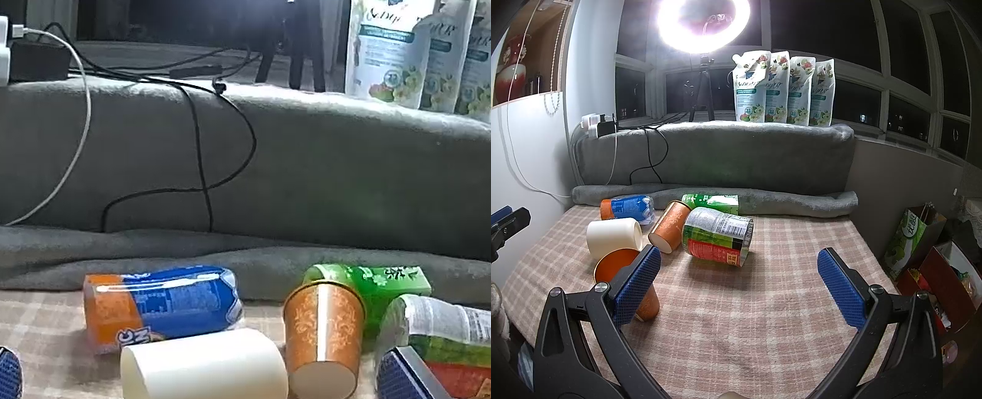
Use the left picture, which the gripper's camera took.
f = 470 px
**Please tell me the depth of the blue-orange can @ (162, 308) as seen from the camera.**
Roughly 34.9cm

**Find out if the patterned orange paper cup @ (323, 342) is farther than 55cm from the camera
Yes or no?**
No

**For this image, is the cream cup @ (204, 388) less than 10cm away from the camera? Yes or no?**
No

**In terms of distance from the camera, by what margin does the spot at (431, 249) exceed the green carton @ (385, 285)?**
Roughly 11.0cm

